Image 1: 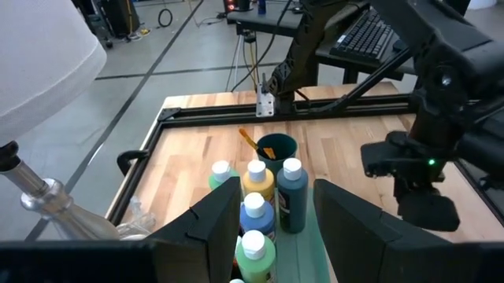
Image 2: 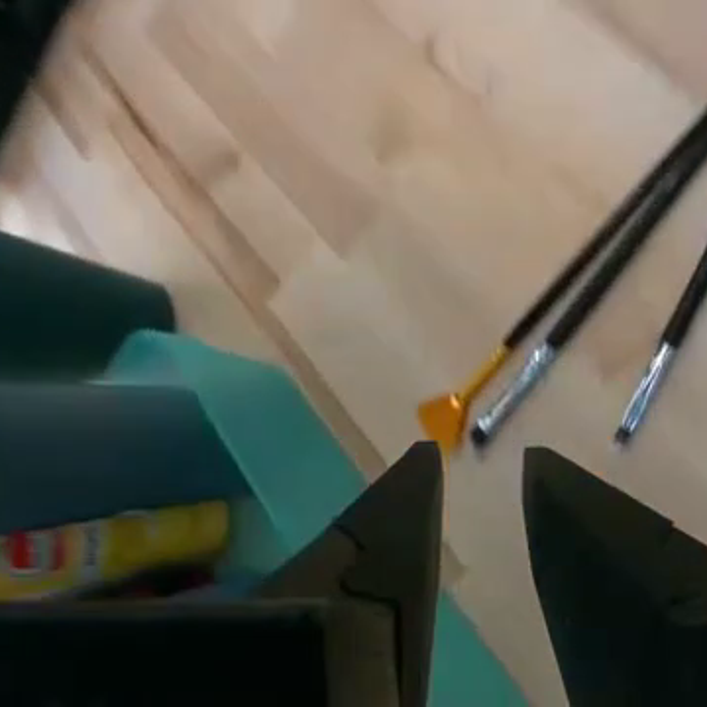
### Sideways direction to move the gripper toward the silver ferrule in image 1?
left

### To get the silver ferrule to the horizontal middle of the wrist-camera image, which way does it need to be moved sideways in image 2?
left

